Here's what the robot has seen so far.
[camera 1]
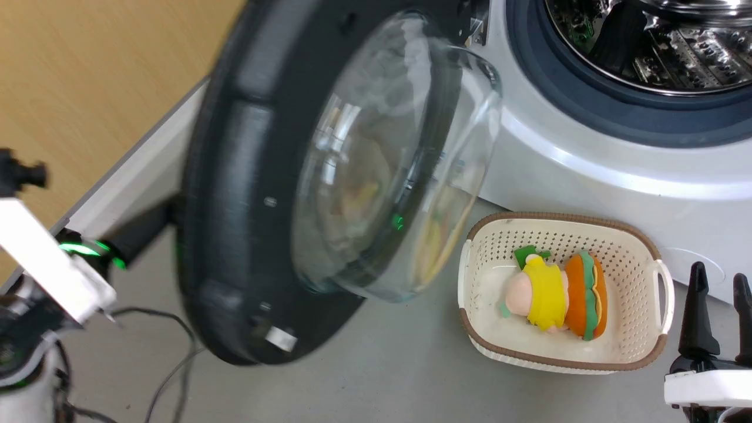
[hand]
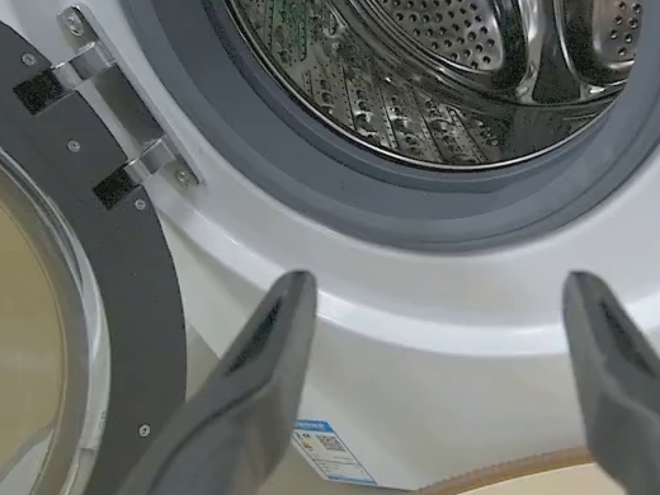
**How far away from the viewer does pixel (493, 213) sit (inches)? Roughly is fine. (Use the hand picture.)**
15

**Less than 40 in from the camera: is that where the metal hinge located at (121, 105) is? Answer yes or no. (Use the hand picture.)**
yes

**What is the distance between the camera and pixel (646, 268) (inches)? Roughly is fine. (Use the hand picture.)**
13

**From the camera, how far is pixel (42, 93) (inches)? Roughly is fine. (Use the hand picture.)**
17

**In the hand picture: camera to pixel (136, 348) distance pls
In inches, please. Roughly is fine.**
18

